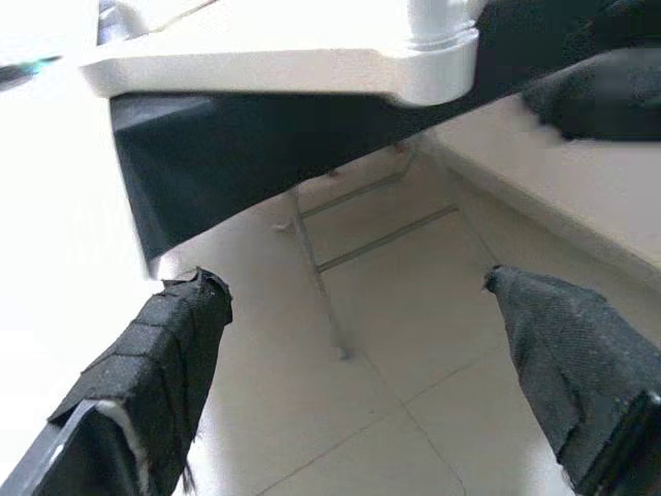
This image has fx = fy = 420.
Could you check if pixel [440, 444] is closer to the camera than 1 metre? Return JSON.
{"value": true}

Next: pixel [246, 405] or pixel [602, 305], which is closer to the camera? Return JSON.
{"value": "pixel [602, 305]"}

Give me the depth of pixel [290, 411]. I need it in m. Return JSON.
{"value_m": 0.86}

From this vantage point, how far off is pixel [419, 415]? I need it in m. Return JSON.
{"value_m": 0.84}

